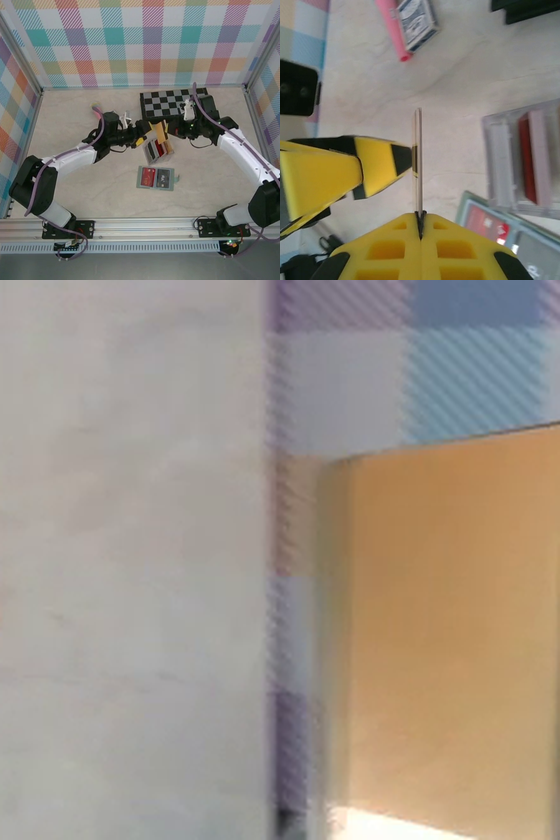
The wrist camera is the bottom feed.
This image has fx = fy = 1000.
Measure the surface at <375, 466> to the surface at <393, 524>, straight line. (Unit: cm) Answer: 0.7 centimeters
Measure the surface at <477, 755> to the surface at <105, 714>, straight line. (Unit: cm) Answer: 34.5 centimeters
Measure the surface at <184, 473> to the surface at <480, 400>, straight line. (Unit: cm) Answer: 25.1 centimeters
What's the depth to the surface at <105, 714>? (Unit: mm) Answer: 455 millimeters
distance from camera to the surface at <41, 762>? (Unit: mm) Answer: 407 millimeters
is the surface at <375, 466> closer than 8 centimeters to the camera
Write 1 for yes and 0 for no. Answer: 0
